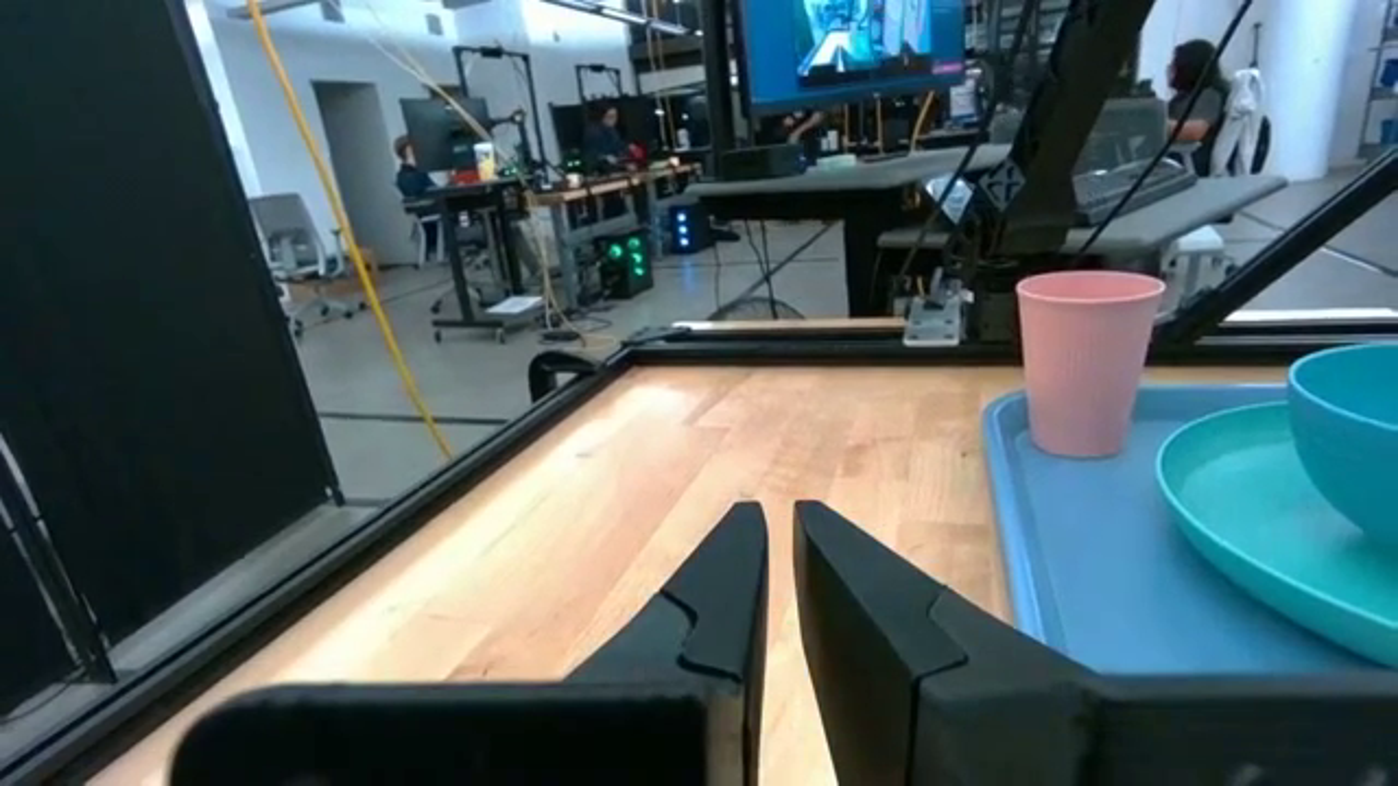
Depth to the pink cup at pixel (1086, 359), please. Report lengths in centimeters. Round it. 43 cm
